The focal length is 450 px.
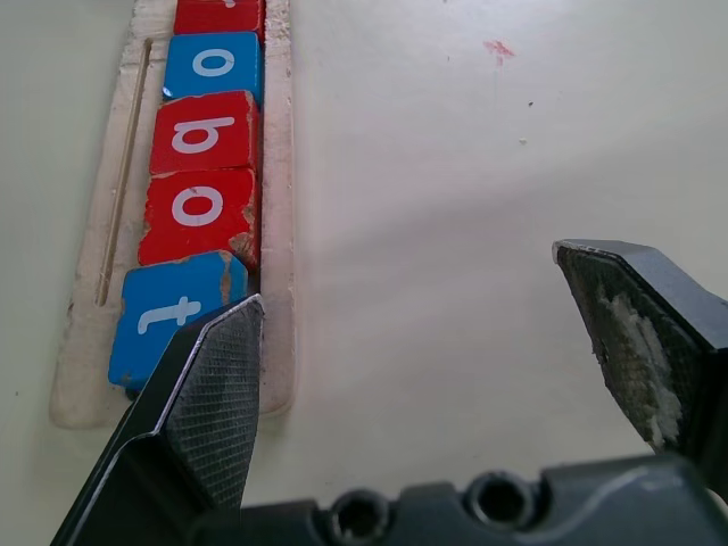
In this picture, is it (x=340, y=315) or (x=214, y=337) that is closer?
(x=214, y=337)

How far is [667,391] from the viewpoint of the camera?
0.067 meters

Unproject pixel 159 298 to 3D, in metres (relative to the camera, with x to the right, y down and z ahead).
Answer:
(-0.050, 0.006, 0.112)

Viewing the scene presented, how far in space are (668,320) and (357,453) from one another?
7.7 cm

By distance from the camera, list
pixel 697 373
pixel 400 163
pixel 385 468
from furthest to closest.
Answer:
pixel 400 163, pixel 385 468, pixel 697 373

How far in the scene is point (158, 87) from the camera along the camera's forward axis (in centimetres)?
15.0

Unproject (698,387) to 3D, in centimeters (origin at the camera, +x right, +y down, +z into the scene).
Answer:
(4.7, 1.6, 6.0)

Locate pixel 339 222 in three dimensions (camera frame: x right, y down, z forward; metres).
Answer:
(-0.006, -0.016, 0.141)

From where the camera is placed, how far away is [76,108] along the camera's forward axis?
148mm

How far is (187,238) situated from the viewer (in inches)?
4.73

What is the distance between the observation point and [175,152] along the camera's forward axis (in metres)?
0.133

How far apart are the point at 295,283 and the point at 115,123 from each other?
0.081 m

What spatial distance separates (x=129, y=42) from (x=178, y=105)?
4.2cm

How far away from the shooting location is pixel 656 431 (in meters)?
0.070

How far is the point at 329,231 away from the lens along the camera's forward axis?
0.456ft

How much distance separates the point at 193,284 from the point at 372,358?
0.051 m

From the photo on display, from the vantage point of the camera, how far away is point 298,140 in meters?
0.154

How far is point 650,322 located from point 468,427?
0.204ft

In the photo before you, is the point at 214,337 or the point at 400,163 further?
the point at 400,163

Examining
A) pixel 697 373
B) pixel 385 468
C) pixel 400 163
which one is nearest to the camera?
pixel 697 373

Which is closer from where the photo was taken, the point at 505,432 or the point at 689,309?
the point at 689,309

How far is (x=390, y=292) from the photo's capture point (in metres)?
0.133

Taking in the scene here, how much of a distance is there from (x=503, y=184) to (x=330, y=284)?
73 mm
